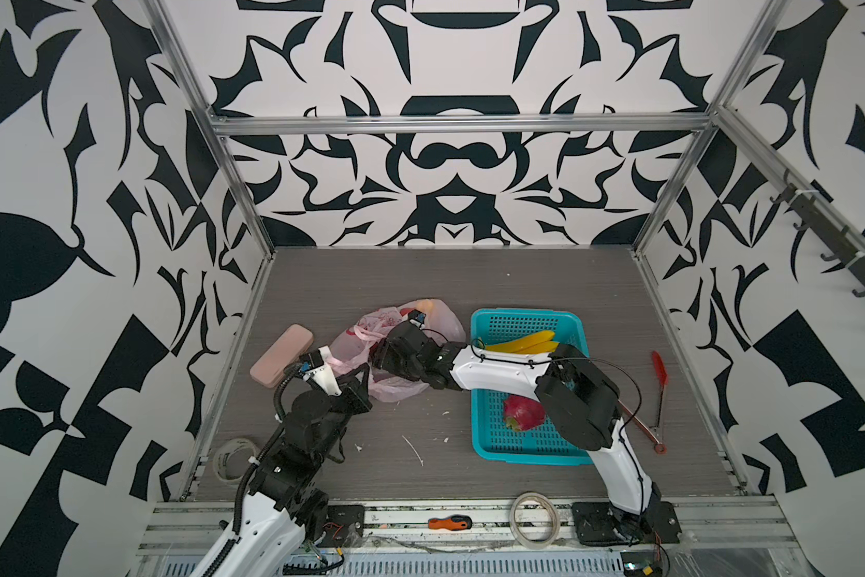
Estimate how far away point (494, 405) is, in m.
0.910
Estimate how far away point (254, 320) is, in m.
1.095
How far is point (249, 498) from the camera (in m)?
0.552
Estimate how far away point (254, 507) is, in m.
0.544
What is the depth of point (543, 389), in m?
0.525
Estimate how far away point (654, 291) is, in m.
1.203
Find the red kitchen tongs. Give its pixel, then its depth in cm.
(660, 371), 94.9 cm
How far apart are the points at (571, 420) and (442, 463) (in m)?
0.406
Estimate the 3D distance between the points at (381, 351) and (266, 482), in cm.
33.1
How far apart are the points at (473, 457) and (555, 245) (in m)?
0.774
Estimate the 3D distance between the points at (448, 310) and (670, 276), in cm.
67.3
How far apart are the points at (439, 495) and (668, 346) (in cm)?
69.9
